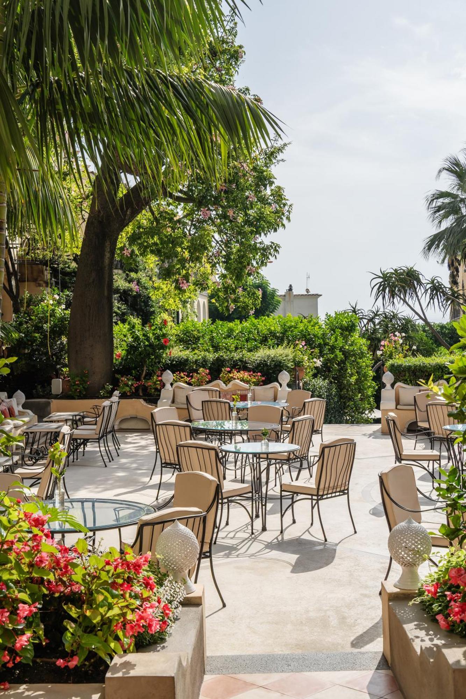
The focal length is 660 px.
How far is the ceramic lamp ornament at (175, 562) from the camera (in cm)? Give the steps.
Opposite edges: (186, 527), (186, 594)
True size ≈ 31.0 cm
Apparent size = 594 - 527 = 67 px
Distance from the camera = focal length × true size / apparent size = 660 × 31.0 / 67 = 305.4 cm
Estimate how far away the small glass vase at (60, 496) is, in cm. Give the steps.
Opposite edges: (61, 477), (61, 510)
True size ≈ 20.4 cm
Apparent size = 510 - 477 = 33 px
Distance from the camera = focal length × true size / apparent size = 660 × 20.4 / 33 = 408.0 cm
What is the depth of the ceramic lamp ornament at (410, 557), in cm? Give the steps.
Opposite edges: (409, 518), (409, 591)
True size ≈ 35.9 cm
Apparent size = 591 - 518 = 73 px
Distance from the camera = focal length × true size / apparent size = 660 × 35.9 / 73 = 324.6 cm
